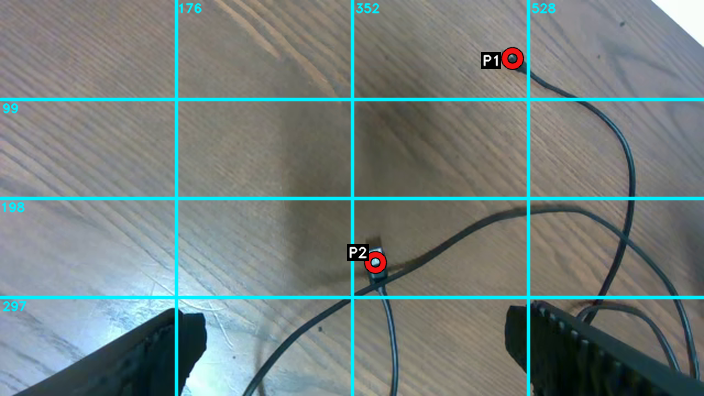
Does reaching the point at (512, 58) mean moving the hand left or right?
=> right
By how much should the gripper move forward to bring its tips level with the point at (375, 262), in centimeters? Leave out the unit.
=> 16.4
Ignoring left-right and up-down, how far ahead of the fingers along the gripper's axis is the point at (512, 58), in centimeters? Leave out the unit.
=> 30.5
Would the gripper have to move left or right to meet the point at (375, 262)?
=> right
